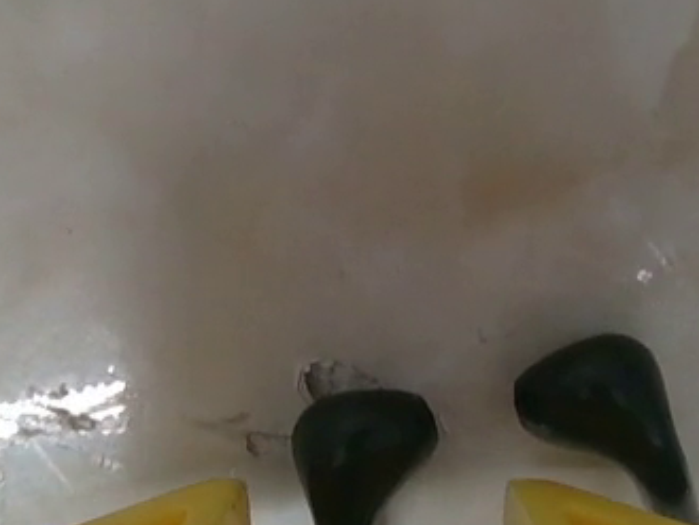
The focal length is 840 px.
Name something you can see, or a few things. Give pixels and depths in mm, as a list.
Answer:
- table (394, 26): 85 mm

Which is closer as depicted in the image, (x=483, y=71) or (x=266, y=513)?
(x=483, y=71)

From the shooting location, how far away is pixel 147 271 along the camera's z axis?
0.10 metres

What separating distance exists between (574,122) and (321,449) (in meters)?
0.04

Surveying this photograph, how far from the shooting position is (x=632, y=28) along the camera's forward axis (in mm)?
85

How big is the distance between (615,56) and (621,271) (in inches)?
0.96

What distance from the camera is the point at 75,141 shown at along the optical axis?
9.0cm

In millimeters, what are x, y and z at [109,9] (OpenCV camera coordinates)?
(-25, -26, 85)

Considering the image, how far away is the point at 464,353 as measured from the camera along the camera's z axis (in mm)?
99

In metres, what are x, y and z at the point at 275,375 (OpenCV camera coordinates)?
(-0.009, 0.013, 0.100)

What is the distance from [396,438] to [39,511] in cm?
4.7

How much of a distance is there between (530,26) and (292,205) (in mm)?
32

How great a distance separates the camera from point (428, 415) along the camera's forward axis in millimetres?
97

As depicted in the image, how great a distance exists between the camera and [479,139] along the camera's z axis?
0.09 meters

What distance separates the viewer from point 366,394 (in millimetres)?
98

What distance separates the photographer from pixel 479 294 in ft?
0.32

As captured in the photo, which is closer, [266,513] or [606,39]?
[606,39]
